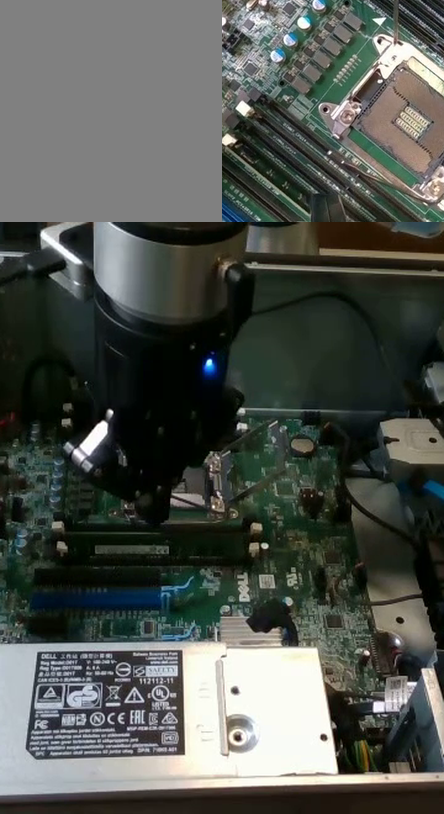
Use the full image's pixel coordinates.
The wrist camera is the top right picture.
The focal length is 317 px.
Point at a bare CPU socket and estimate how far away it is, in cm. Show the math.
Location: (413, 121)
Edges: (388, 152), (437, 93)
Size in the image = sqrt((437 - 388)^2 + (152 - 93)^2) = 77 px
Real size ≈ 4.9 cm
Distance = focal length * real size / size in the image = 317 * 4.9 / 77 = 20.2 cm
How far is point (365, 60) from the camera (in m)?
0.20
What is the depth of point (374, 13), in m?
0.20
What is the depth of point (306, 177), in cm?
19.7
